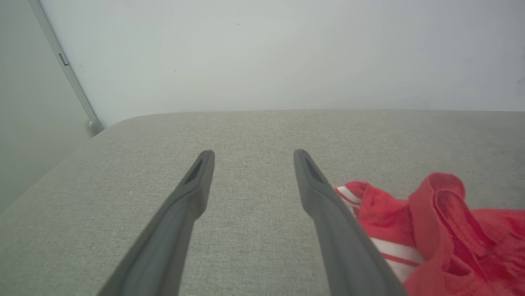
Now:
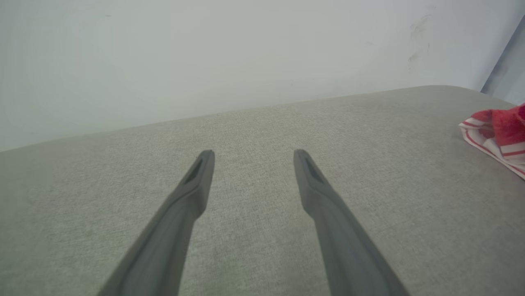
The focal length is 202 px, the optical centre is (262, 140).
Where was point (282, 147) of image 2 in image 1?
[375, 140]
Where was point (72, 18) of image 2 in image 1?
[216, 25]
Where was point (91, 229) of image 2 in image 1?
[246, 166]
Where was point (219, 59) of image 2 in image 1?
[316, 64]
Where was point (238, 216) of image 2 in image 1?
[343, 178]
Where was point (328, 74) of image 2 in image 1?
[419, 85]
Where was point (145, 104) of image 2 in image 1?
[250, 95]
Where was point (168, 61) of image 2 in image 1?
[275, 62]
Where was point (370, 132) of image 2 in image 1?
[458, 142]
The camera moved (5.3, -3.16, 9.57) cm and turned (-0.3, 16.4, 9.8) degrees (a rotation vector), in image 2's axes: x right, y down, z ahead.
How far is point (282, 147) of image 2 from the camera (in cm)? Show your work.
Same point in image 1: (375, 140)
Lens distortion: small
Corrected for the turn = (375, 140) rotated by (0.3, -16.4, -9.8) degrees = (307, 126)
Parallax in x = 307 - 282 = 25 px
Pixels from centre = 307 - 262 = 45 px
Depth = (focal length * move right - pixels from centre * move ahead) / parallax = (202 * 5.3 - 45 * 9.57) / 25 = (1070.6 - 430.65) / 25 = 639.95 / 25 = 25.6 cm
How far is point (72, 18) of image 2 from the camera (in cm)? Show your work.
Same point in image 1: (216, 25)
Lens distortion: too large to triangulate
Depth ≈ 37.0 cm
